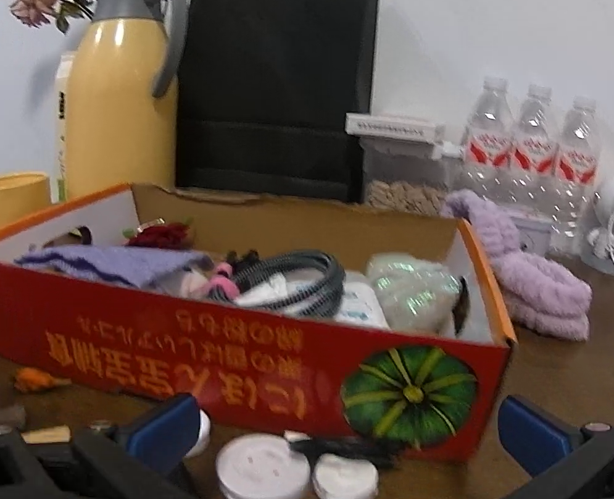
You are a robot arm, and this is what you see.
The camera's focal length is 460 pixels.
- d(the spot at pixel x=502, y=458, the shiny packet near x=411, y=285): 128 millimetres.
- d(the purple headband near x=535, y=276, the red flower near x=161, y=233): 325 millimetres.
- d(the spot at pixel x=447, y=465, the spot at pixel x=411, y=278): 130 millimetres.
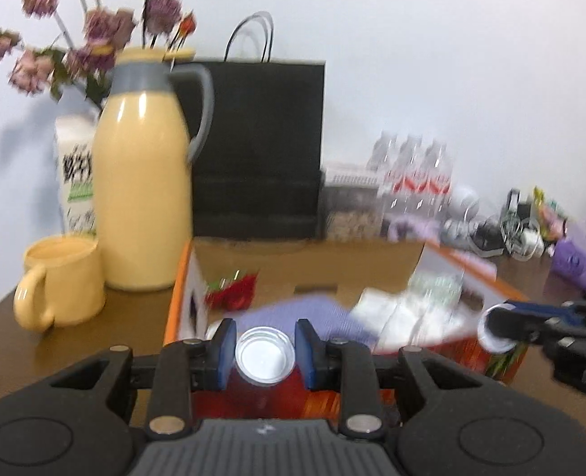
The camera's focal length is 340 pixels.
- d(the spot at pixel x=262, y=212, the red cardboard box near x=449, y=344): 402 millimetres.
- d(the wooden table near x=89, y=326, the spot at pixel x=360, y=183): 436 millimetres.
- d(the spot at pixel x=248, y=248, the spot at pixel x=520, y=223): 701 millimetres.
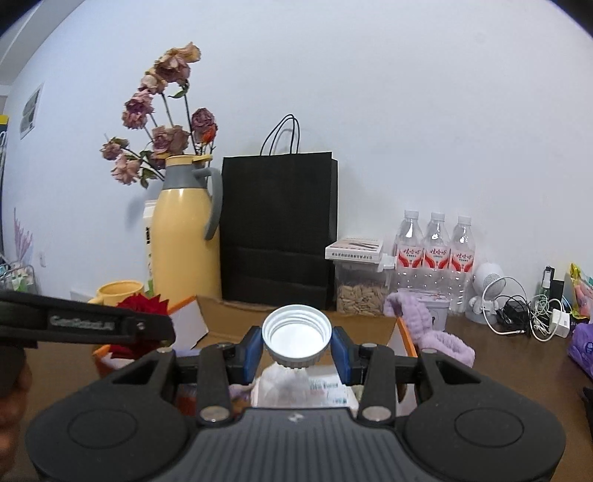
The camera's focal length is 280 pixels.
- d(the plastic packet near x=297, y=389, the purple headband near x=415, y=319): 248 millimetres.
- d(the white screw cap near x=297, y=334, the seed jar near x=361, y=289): 394 millimetres.
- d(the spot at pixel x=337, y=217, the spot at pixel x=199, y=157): 338 millimetres.
